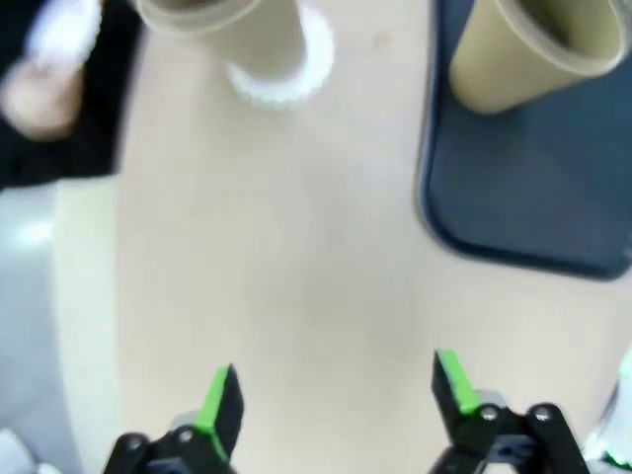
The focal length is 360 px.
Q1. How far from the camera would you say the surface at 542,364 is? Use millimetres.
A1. That's 301 millimetres.

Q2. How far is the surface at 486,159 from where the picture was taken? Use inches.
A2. Roughly 11.1 inches.

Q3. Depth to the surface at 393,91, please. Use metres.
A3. Depth: 0.286 metres.

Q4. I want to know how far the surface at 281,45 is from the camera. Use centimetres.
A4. It's 21.2 centimetres away.

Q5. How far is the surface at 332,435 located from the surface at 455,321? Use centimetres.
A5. I'd say 17.3 centimetres.

